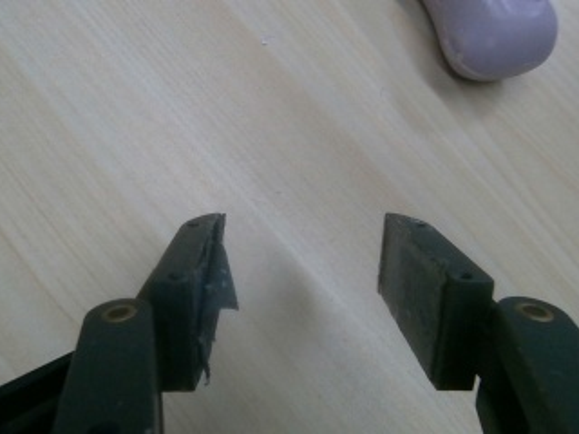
Input: What is the range offset of the spot at pixel (549,64) behind the spot at pixel (214,386) (centimeters)? No need to be exact. Answer in JSON.
Output: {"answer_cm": 8}
Input: What is the range offset of the spot at pixel (341,91) behind the spot at pixel (26,98) (centimeters)? No need to be exact. Answer in JSON.
Output: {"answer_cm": 3}
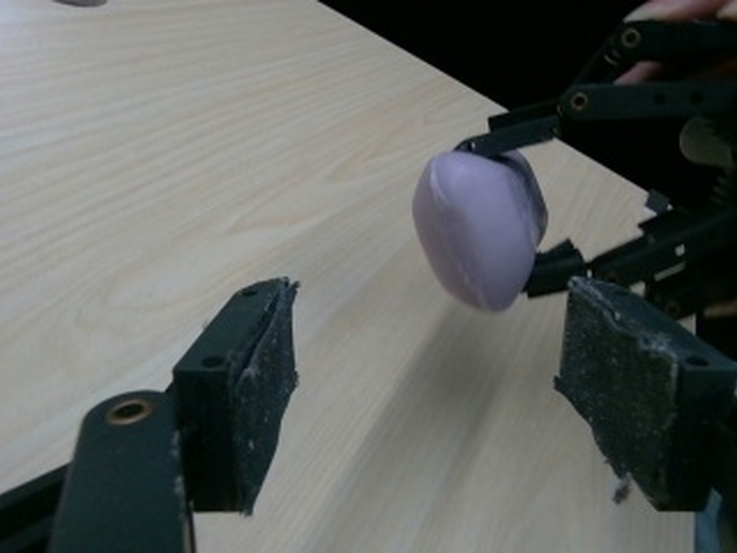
Input: What is the range offset of the spot at pixel (514,521) behind the spot at pixel (698,47) (centimeters)? No need to be exact. Answer in JSON.
Output: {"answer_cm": 5}
Input: What is the range offset of the spot at pixel (275,63) behind the spot at pixel (344,498) (centimeters)? No need to be exact. Answer in JSON.
Output: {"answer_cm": 25}
